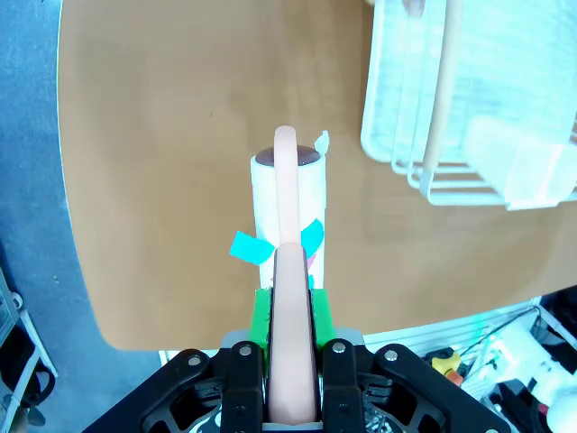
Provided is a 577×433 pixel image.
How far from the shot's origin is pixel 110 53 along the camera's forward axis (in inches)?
11.59

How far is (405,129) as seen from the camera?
39.1 cm

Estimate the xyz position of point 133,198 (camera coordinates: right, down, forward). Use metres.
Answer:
(-0.185, -0.027, 0.364)

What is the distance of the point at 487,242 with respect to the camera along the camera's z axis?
1.639 ft

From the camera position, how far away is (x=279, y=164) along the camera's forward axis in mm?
152

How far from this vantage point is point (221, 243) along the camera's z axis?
1.331 ft

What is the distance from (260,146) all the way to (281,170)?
0.229m

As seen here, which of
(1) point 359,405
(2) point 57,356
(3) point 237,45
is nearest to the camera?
(1) point 359,405

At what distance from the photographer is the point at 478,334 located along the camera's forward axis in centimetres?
73.6

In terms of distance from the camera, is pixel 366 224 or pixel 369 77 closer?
pixel 369 77

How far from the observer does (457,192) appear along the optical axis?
1.444 feet

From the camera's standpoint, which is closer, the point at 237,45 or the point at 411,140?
the point at 237,45

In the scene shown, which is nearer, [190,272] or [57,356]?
[190,272]

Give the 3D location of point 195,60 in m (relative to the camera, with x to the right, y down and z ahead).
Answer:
(-0.102, -0.176, 0.320)

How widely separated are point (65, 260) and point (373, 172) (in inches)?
49.97

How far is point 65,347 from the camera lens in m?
1.267

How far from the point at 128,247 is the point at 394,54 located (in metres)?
0.411

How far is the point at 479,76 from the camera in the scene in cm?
37.9

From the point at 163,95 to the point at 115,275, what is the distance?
0.243m

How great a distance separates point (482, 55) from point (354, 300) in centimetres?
41.6

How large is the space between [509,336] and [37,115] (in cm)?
170.8

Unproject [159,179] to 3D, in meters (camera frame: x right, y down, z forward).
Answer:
(-0.150, -0.049, 0.360)

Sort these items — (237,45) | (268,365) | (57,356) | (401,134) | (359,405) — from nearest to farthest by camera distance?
1. (359,405)
2. (268,365)
3. (237,45)
4. (401,134)
5. (57,356)
